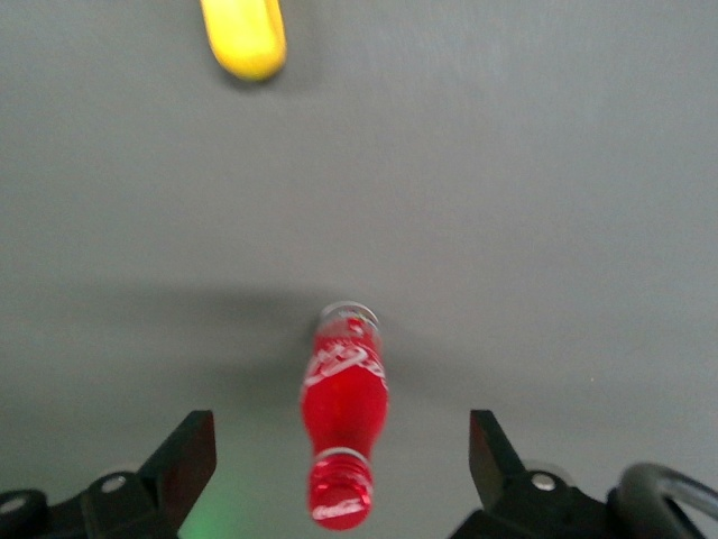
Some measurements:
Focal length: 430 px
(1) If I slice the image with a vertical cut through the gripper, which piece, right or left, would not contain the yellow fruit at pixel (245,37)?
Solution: Right
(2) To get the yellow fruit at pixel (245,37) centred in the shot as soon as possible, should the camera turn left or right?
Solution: Left
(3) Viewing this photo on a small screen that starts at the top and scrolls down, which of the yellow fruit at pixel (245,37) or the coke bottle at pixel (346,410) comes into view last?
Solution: The coke bottle
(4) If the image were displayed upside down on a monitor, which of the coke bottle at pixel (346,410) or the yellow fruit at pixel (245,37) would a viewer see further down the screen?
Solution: The yellow fruit
